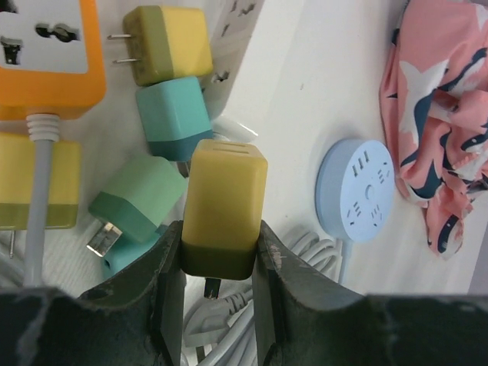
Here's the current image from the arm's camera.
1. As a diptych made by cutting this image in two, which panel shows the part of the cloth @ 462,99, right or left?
right
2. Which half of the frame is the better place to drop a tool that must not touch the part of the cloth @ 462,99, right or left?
left
